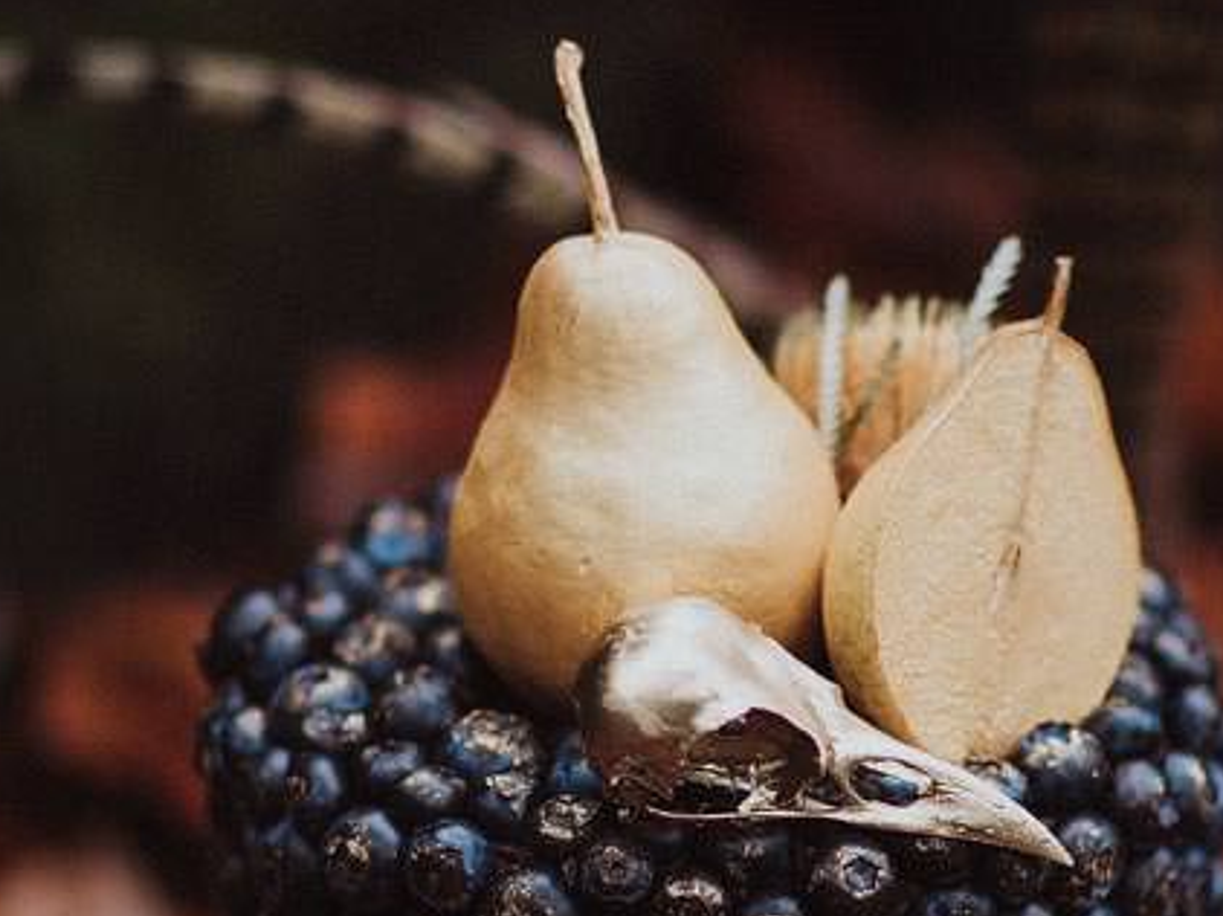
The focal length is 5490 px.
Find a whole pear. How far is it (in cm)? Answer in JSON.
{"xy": [630, 459], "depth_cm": 78.6}
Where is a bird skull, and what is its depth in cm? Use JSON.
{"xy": [769, 737], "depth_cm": 76.0}
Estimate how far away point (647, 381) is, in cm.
78.8
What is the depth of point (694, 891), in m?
0.767
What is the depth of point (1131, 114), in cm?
101.0
